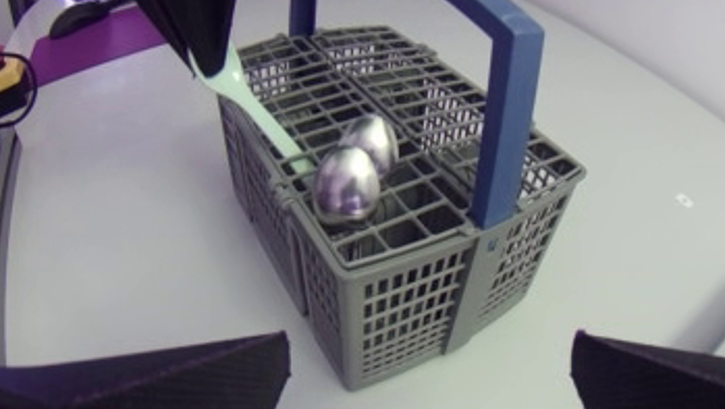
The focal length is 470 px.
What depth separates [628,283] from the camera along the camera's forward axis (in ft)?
1.069

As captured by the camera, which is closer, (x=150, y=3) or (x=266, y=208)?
(x=150, y=3)

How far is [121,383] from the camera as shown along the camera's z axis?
0.168ft

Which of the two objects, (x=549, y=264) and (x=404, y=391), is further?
(x=549, y=264)

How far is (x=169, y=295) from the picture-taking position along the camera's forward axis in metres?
0.315

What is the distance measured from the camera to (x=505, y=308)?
11.73 inches

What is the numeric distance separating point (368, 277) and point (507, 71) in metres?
0.095

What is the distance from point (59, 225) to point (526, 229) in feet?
1.254

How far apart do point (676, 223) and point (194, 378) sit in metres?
0.450

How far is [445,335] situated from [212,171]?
262mm

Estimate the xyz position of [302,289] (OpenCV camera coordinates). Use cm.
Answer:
(-3.6, 4.9, 27.0)

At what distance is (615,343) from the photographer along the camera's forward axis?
0.078m

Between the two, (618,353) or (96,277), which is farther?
(96,277)

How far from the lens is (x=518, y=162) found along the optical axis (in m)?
0.185

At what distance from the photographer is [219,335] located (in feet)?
0.960

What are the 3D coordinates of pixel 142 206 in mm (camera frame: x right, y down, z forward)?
(-193, 0, 380)

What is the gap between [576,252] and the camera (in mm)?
351
